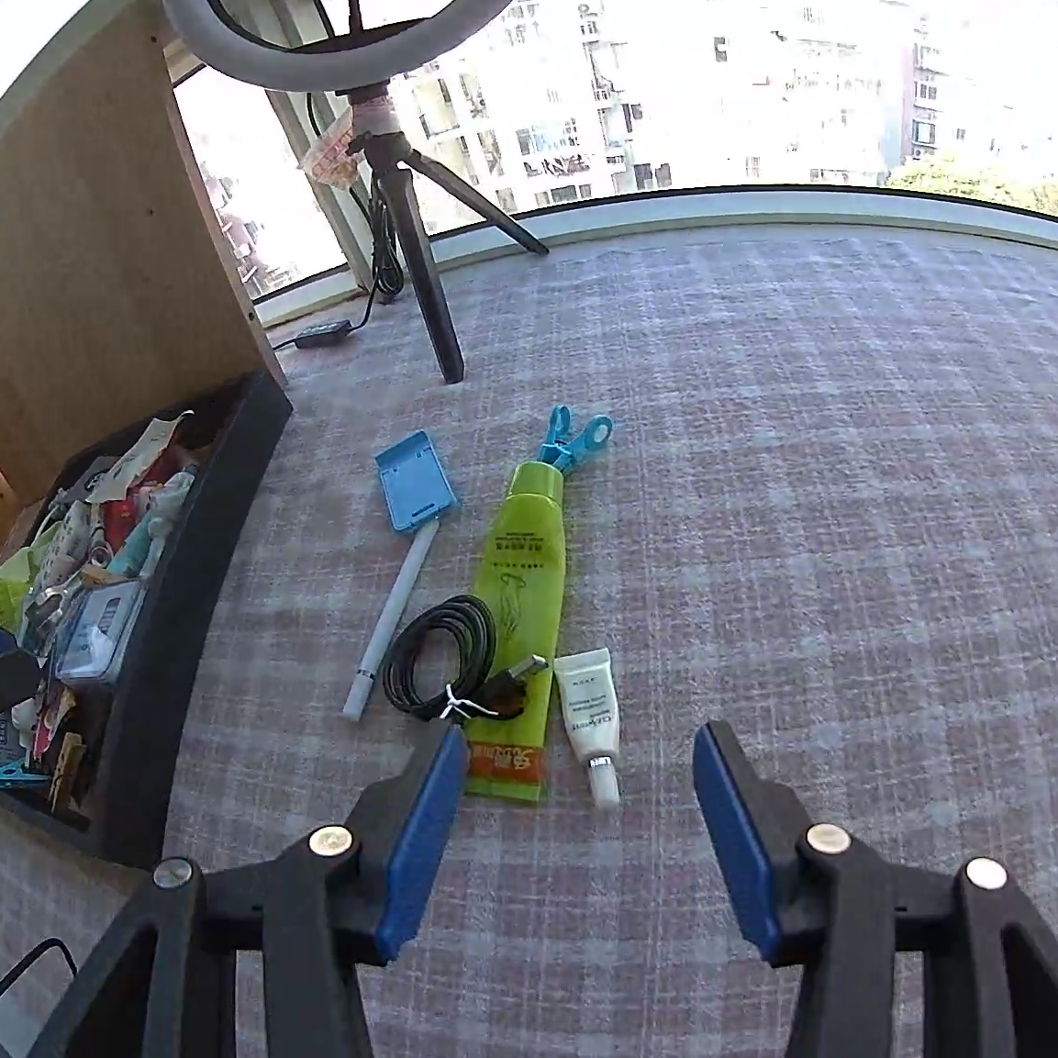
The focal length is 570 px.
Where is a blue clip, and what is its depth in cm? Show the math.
Position in the image: (558, 451)
Edges: (547, 432), (601, 450)
Size in the image = sqrt((601 - 547)**2 + (450 - 432)**2) = 57 px
True size ~ 3.0 cm
Distance = focal length * true size / size in the image = 570 * 3.0 / 57 = 30.0 cm
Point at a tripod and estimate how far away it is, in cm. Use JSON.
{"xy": [390, 153], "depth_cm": 27.9}
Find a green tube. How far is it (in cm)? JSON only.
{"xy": [522, 572], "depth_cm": 25.0}
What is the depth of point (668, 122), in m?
0.362
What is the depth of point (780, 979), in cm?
15.8
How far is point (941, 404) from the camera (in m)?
0.272
